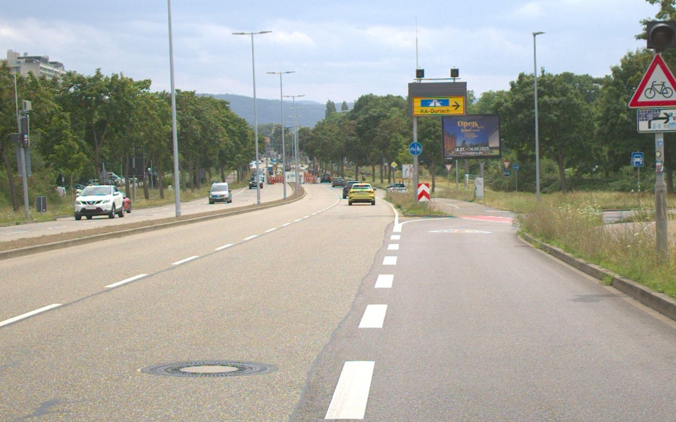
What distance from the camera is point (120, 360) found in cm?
1279

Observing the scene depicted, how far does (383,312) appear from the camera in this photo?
17464mm

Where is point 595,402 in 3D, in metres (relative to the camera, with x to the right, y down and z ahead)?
(1.77, 1.30, 10.48)

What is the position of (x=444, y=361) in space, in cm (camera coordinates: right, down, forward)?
(89, 125, 1272)

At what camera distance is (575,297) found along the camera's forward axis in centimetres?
1982

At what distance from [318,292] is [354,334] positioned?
217 inches

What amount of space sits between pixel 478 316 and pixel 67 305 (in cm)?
506

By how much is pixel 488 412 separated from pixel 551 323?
21.4 ft

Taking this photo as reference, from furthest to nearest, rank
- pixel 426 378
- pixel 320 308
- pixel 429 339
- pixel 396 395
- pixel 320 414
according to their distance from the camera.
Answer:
pixel 320 308 → pixel 429 339 → pixel 426 378 → pixel 396 395 → pixel 320 414

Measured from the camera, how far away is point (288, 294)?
66.5 feet

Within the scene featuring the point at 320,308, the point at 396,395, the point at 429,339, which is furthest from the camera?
the point at 320,308

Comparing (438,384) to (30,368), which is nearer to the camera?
(438,384)

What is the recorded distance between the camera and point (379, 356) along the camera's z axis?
1312 centimetres

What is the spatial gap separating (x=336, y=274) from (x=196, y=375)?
12790 millimetres

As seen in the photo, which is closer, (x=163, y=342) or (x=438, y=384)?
(x=438, y=384)

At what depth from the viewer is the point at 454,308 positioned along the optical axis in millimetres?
18284

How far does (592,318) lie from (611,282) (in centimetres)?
609

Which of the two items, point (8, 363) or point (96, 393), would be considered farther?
point (8, 363)

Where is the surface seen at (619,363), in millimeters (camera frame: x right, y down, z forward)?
(2323, 1253, 12640)

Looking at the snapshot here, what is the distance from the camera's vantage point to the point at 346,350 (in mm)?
13507

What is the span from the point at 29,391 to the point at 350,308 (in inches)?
298

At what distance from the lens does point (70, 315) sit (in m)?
17.1

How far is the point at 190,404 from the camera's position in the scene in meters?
10.4
